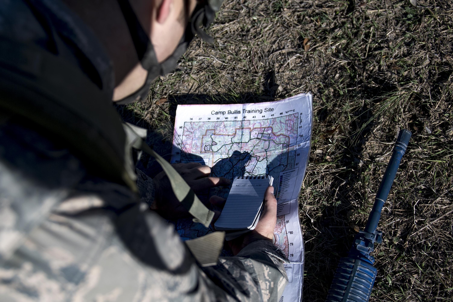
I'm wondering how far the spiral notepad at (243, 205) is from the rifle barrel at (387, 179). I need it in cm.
25.0 centimeters
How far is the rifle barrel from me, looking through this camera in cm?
64.5 centimeters
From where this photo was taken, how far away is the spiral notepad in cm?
69.4 centimeters
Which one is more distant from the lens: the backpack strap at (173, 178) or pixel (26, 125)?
The backpack strap at (173, 178)
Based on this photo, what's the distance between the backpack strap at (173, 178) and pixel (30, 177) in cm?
21.8 centimeters
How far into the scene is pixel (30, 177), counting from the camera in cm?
35.4 centimeters
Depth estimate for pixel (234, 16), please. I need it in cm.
91.0 centimeters
